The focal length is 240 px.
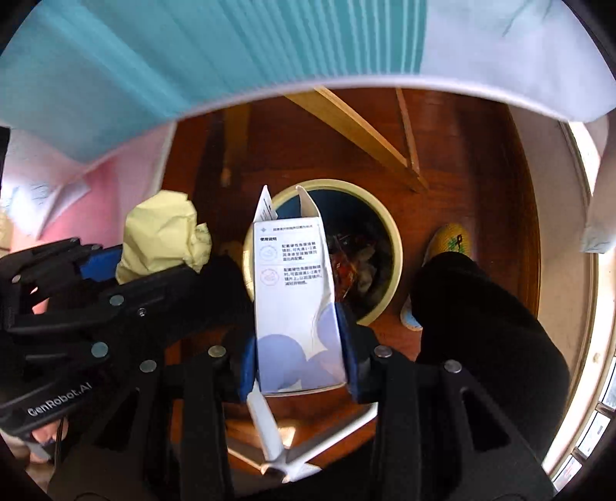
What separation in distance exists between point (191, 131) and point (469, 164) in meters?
0.79

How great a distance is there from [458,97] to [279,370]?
0.88m

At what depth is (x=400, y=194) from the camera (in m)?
0.55

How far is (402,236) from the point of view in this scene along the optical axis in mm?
536

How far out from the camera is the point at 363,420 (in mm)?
378

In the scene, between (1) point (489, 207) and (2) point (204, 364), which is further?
(1) point (489, 207)

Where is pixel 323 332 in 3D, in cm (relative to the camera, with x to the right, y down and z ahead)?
(0.8, 3.5, 8.3)

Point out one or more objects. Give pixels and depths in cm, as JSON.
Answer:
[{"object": "dark reddish wooden floor", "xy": [462, 162], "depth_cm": 52.1}]

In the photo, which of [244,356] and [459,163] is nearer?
[244,356]

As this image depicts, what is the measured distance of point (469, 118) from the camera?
1.731 feet

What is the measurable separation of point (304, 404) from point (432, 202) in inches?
24.95

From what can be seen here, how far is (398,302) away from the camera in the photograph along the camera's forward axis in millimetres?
515

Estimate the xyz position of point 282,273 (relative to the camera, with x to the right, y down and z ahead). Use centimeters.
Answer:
(-0.8, 1.4, 9.3)

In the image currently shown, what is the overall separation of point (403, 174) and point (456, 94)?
18.36 inches

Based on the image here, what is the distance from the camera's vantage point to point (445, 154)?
1.758 feet

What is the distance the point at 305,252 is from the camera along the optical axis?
97mm

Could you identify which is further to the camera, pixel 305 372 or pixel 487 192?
pixel 487 192

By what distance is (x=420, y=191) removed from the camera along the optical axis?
0.54m
